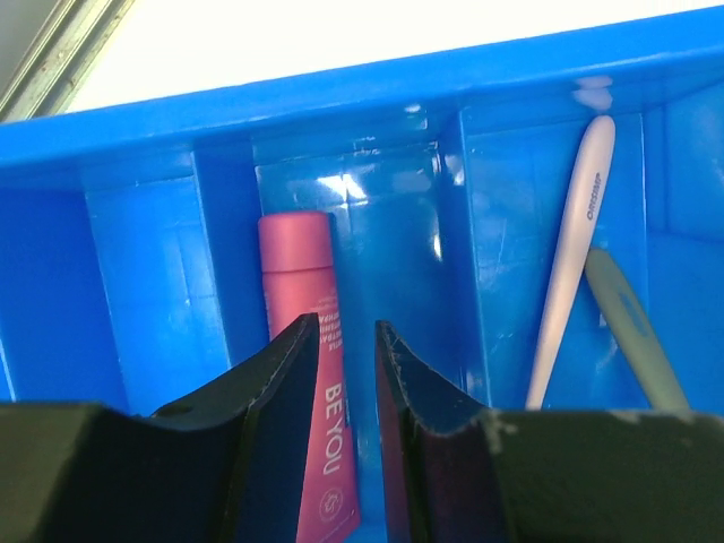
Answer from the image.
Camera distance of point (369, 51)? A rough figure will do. 191 mm
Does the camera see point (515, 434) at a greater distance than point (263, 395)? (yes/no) No
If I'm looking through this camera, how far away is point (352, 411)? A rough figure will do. 209 mm
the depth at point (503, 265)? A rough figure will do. 191 mm
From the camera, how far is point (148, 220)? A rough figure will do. 204 mm
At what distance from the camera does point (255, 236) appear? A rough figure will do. 186 mm
